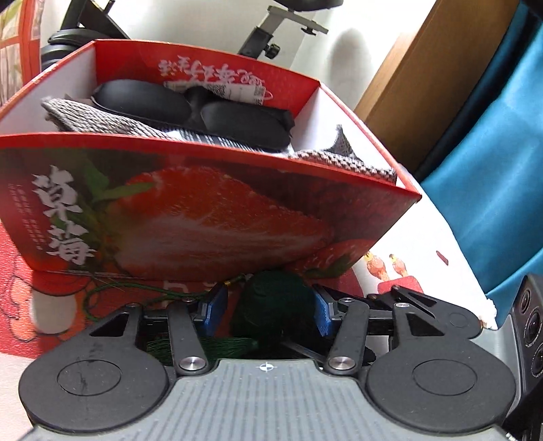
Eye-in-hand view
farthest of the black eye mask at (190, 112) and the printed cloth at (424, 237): The printed cloth.
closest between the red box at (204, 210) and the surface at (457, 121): The red box at (204, 210).
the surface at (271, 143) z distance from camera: 25.5 centimetres.
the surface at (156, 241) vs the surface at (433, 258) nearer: The surface at (156, 241).
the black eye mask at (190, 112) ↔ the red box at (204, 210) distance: 14.4 centimetres.
